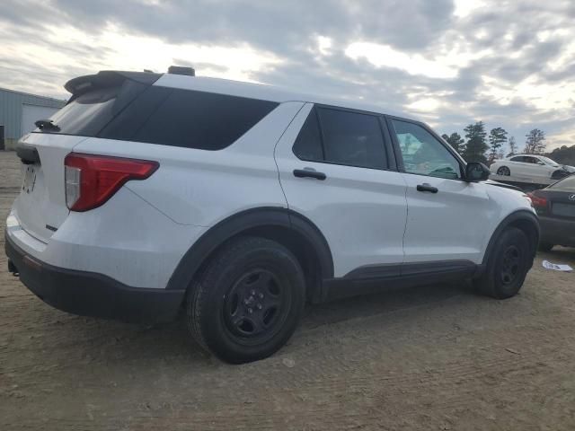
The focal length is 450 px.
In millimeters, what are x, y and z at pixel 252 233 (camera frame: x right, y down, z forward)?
(-227, 115, 2961)

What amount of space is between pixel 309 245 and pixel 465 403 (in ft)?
4.48

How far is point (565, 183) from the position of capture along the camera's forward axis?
7.62m

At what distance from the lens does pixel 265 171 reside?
2895mm

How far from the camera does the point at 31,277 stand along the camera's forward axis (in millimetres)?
2564

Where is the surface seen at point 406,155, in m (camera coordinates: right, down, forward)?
(1.02, -0.51, 3.88)

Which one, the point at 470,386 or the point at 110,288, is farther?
the point at 470,386

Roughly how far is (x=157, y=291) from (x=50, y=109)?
4086 cm

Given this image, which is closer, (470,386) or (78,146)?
(78,146)

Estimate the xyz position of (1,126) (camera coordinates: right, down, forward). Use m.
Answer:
(-20.83, -6.51, 32.81)

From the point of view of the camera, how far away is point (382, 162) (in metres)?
3.67

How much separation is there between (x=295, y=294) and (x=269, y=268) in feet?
0.94

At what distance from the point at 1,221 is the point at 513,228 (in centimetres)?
719

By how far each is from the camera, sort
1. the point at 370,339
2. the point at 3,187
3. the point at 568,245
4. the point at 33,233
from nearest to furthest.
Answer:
1. the point at 33,233
2. the point at 370,339
3. the point at 568,245
4. the point at 3,187

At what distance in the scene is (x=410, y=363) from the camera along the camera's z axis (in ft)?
10.5

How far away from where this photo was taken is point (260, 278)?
2.95m

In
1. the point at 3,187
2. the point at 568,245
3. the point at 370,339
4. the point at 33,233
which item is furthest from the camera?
the point at 3,187

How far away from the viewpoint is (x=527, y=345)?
3.67 meters

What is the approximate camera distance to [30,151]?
2828 mm

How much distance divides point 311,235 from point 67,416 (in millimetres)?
1747

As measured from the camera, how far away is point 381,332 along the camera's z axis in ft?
12.1

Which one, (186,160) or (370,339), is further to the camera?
(370,339)

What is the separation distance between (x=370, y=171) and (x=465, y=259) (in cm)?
155
